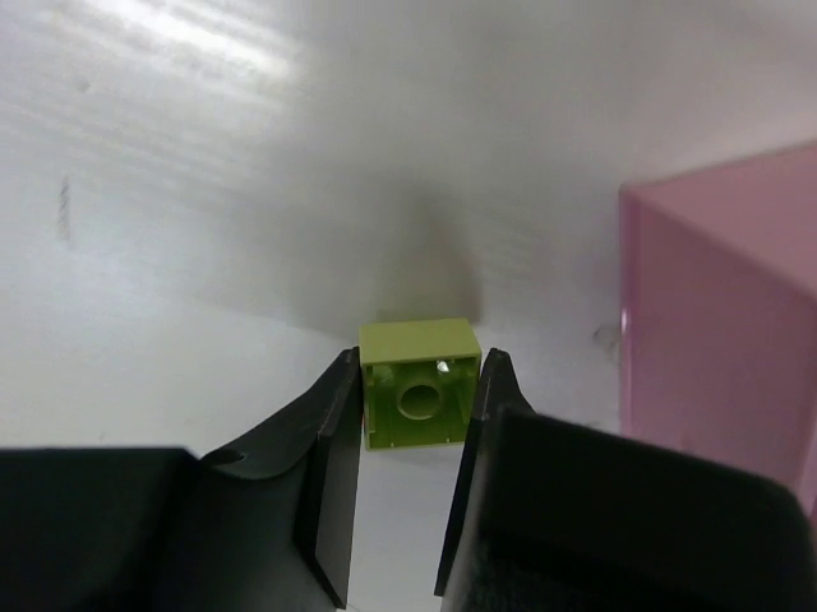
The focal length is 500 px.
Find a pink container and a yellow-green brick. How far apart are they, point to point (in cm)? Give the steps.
Pink container: at (721, 222), depth ≈ 14.9 cm
Yellow-green brick: at (421, 364), depth ≈ 13.7 cm
Difference in the image plane ≈ 9.9 cm
Depth difference = 14.9 - 13.7 = 1.2 cm
Total distance = sqrt(difference in the image plane^2 + depth difference^2) = sqrt(9.9^2 + 1.2^2) = 10.0 cm
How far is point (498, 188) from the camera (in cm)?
14.1
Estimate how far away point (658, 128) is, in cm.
13.7
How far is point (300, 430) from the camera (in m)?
0.09
